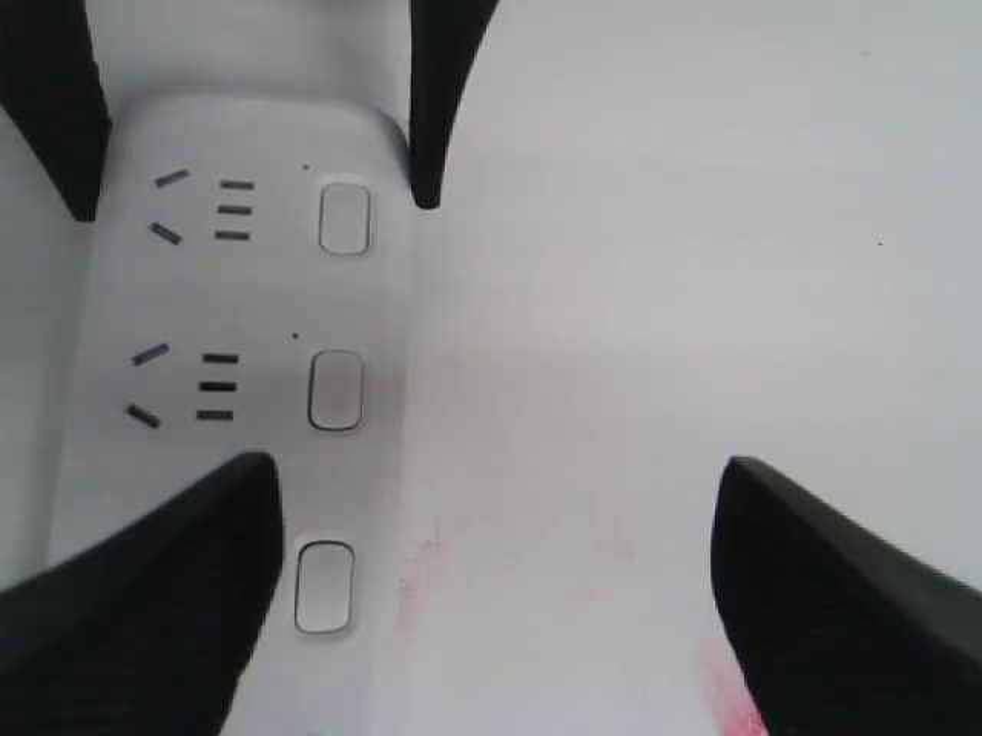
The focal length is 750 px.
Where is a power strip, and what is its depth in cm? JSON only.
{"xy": [243, 321], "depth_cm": 17.2}
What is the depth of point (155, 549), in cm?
8.4
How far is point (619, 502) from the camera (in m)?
0.205
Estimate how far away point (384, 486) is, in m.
0.170
